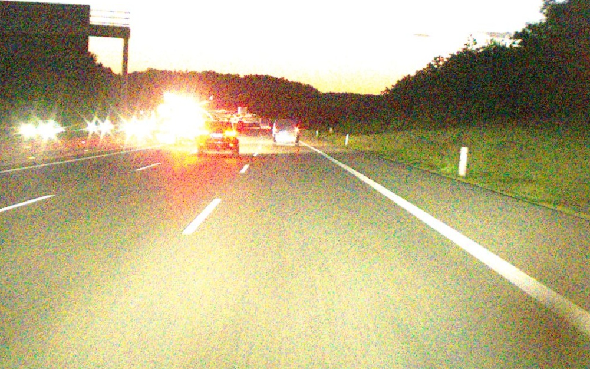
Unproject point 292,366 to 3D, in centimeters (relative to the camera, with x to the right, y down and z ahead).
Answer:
(-2, 110, 615)

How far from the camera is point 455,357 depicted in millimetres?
6453

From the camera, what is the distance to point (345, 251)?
11694 mm

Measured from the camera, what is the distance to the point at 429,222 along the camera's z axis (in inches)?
613

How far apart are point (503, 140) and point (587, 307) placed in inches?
1353

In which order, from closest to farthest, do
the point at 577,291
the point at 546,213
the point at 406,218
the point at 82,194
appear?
the point at 577,291
the point at 406,218
the point at 546,213
the point at 82,194

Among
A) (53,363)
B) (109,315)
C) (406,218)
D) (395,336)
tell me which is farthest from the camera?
(406,218)

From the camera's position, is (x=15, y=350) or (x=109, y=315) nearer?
(x=15, y=350)

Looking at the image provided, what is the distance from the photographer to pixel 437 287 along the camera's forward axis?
30.2 feet

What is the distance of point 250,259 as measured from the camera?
1089 centimetres

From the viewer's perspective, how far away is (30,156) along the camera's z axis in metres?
36.6

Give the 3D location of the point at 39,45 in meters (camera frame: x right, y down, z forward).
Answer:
(-17.75, -9.21, 65.92)

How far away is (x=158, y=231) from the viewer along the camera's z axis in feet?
44.8

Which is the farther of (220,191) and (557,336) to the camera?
(220,191)

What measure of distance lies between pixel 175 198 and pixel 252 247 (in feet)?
26.3

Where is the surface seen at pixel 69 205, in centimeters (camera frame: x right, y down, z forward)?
(-415, 36, 1760)

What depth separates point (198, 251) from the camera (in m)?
11.5

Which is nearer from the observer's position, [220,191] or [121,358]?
[121,358]

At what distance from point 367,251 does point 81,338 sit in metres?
5.39

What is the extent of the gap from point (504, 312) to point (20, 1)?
6260 cm

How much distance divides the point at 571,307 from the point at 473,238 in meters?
5.16

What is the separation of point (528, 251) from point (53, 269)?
5.82 m

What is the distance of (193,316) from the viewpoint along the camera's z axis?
7635 millimetres
